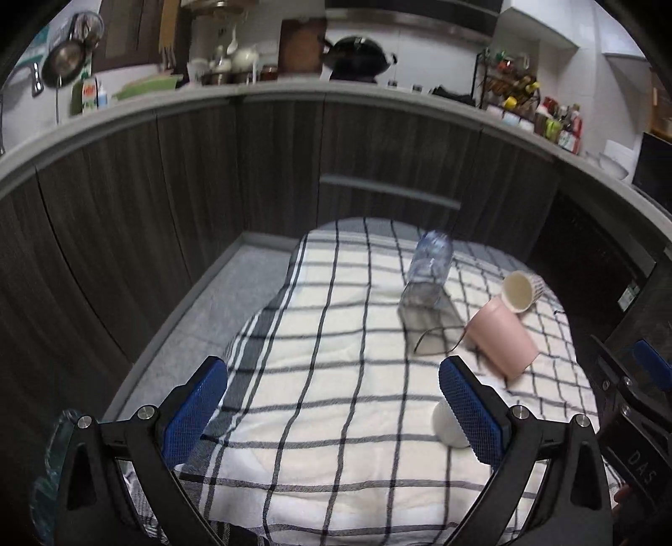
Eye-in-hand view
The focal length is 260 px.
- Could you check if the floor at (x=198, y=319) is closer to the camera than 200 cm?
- yep
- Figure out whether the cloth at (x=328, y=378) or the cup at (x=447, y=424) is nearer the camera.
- the cup
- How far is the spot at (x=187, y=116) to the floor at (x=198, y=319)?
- approx. 76.5 cm
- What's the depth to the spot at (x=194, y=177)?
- approx. 76.4 cm
